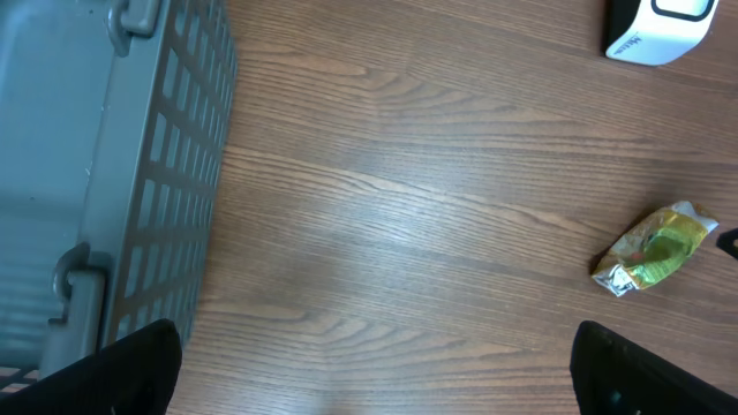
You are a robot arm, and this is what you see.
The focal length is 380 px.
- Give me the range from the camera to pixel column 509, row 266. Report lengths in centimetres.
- 43.8 cm
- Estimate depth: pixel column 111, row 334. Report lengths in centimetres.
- 17.0 cm
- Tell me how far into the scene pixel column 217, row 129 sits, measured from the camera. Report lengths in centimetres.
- 34.9 cm
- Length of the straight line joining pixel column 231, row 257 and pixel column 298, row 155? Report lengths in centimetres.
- 13.4 cm
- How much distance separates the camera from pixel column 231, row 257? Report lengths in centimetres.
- 40.5 cm
